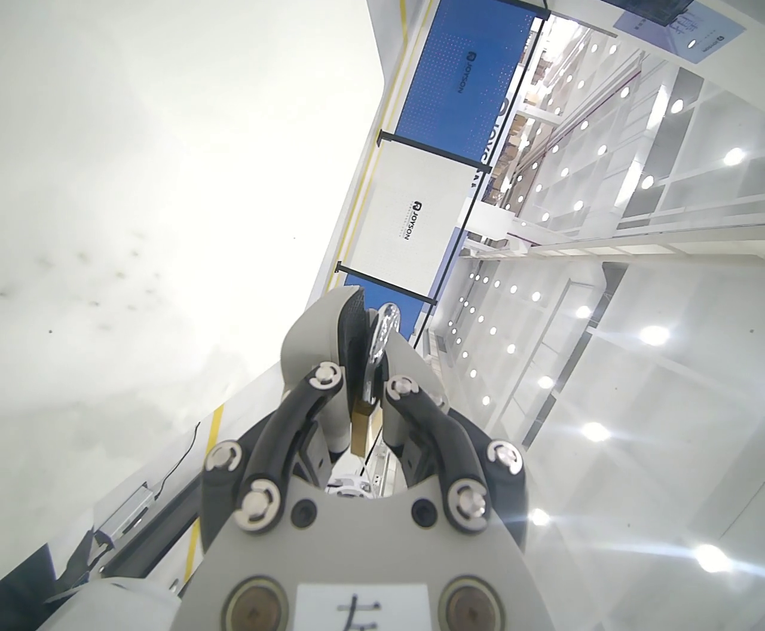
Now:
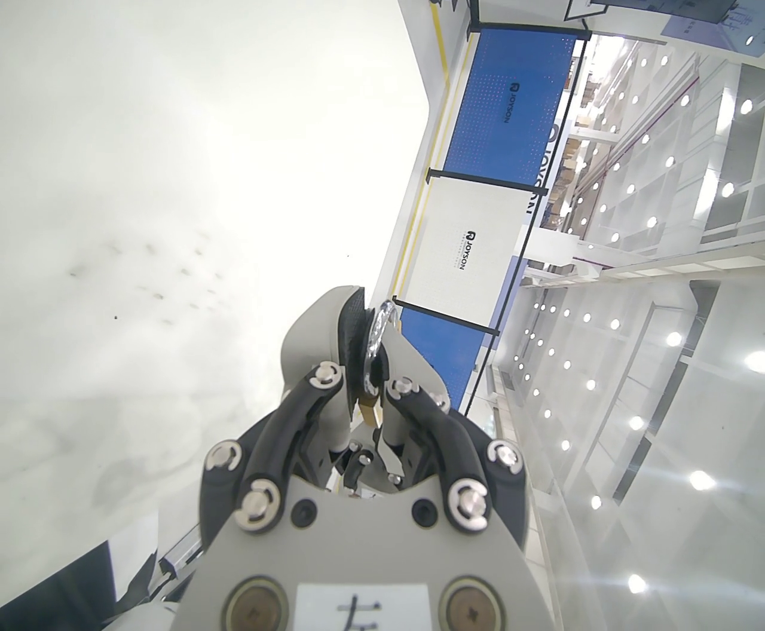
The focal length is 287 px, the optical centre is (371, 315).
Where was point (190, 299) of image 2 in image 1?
[126, 302]
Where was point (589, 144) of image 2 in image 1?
[534, 123]
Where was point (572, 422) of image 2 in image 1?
[493, 381]
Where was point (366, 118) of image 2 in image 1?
[317, 97]
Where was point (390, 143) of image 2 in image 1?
[342, 122]
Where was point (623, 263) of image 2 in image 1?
[549, 242]
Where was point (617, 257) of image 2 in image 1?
[545, 235]
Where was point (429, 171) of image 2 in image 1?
[380, 133]
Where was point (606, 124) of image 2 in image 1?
[552, 105]
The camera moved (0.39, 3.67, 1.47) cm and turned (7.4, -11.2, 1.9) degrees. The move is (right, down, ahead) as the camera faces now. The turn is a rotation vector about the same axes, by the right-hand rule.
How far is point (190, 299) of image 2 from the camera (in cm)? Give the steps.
Match in image 1: (126, 302)
Lens distortion: too large to triangulate
Estimated depth ≈ 22.3 cm
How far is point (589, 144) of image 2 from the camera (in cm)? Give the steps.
Match in image 1: (534, 123)
Lens distortion: too large to triangulate
Estimated depth ≈ 735.1 cm
